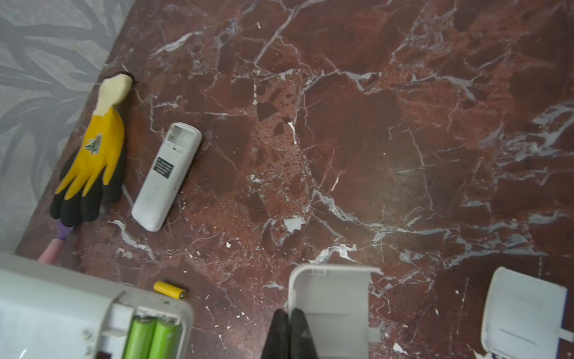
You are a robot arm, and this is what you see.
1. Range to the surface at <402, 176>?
195 millimeters.
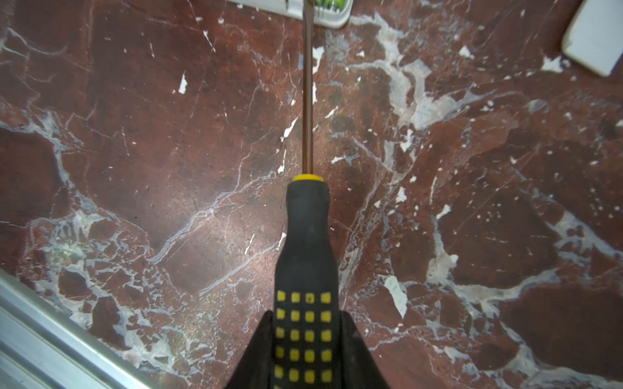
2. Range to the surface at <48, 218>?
156 millimeters.
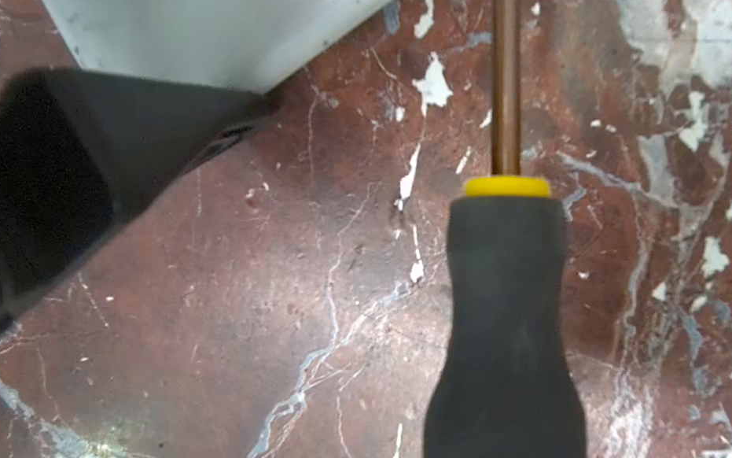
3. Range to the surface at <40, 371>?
208 millimeters.
